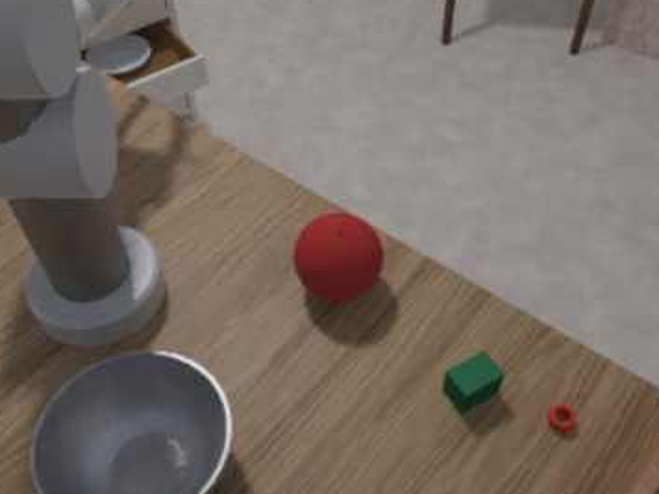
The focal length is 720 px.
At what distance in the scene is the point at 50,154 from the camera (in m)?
0.487

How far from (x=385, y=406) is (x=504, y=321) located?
0.453 ft

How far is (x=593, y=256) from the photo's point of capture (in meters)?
1.701

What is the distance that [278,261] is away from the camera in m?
0.698

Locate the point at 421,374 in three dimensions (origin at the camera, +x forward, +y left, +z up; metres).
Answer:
(0.614, -0.078, -0.109)

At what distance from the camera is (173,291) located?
678 millimetres

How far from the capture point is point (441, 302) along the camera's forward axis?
2.174ft

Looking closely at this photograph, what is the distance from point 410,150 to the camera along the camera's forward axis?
76.83 inches

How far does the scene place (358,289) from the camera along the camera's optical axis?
0.628 m

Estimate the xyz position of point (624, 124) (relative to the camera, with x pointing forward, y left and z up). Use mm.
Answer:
(1997, -798, 328)

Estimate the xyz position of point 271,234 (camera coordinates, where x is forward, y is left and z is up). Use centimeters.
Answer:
(72.2, 5.8, 1.3)

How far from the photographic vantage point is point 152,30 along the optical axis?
1.808 meters

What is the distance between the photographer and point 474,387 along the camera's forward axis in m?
0.569
